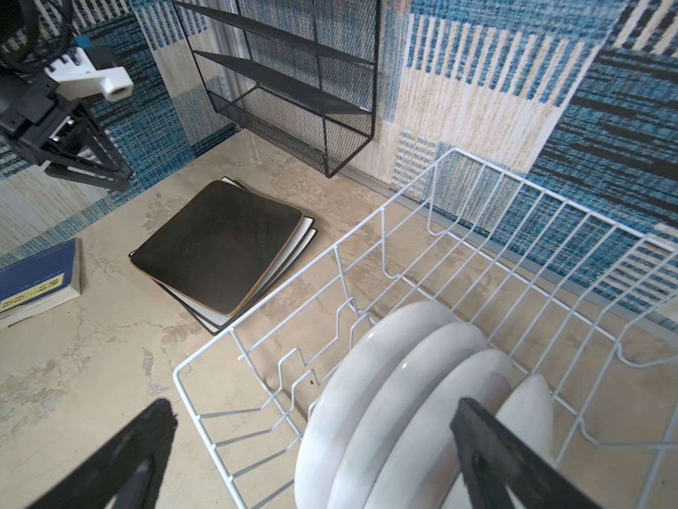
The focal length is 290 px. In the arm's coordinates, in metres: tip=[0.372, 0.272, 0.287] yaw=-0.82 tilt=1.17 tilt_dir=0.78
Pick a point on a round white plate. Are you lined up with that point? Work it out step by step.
Round white plate: pixel (420, 468)
Where the gripper would land if lowered vertically: (322, 466)
Offset right in the image ≈ 0.055 m
Offset up in the image ≈ -0.004 m
Image right, in the arm's axes = (cos(yaw), sin(yaw)) = (cos(-0.82), sin(-0.82)) = (0.682, -0.731)
Image up, in the arm's axes = (-sin(yaw), cos(yaw)) = (0.731, 0.682)
Move = offset right × image right + offset up × image up = 0.055 × (0.682, -0.731) + (-0.004) × (0.731, 0.682) = (0.035, -0.043) m
New position = tip + move = (0.372, 0.272) + (0.035, -0.043) = (0.407, 0.229) m
Distance to move = √(0.035² + (-0.043)²) = 0.055 m
Lined up (within 0.02 m)? 0.055 ≥ 0.02, so no
